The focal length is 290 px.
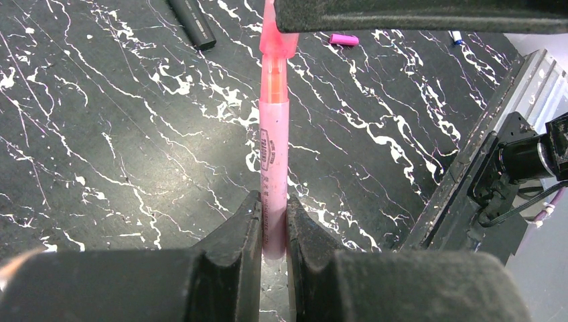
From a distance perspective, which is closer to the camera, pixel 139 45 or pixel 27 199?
pixel 27 199

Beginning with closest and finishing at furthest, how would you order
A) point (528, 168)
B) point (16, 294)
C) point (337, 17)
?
point (16, 294) < point (337, 17) < point (528, 168)

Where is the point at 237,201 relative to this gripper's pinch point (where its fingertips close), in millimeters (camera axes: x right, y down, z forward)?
(-41, 22, 154)

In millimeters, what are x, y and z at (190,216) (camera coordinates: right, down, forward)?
(-87, 52, 285)

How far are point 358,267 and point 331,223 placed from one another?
1.020 ft

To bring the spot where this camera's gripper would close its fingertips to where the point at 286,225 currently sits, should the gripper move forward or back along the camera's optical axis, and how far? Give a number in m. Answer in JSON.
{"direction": "back", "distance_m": 0.032}

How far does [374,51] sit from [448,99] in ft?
0.472

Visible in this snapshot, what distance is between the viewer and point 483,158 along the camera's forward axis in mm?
441

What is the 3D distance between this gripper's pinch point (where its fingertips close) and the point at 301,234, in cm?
6.0

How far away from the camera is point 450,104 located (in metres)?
0.446

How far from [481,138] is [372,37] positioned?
9.21 inches

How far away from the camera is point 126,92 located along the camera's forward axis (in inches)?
11.43

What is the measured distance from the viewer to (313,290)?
0.048 meters

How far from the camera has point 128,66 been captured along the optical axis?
0.297 metres

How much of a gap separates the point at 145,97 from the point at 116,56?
52mm

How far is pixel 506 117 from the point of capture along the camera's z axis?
483 millimetres

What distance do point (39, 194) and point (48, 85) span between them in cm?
10.2

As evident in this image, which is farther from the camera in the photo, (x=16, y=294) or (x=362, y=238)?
(x=362, y=238)

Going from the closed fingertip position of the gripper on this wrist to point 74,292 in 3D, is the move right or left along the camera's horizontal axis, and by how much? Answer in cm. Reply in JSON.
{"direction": "left", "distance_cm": 2.0}

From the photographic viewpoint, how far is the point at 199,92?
0.316 m

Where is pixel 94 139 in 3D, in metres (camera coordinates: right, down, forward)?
(-0.174, -0.023, 0.271)

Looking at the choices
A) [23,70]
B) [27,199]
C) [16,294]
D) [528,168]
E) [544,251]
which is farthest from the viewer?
[544,251]

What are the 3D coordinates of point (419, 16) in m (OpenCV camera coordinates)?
(0.039, -0.041, 0.080)

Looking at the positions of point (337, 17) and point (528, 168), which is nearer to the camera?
point (337, 17)

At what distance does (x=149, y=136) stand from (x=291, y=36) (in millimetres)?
237

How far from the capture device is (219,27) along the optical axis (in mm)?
341

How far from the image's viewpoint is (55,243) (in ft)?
0.800
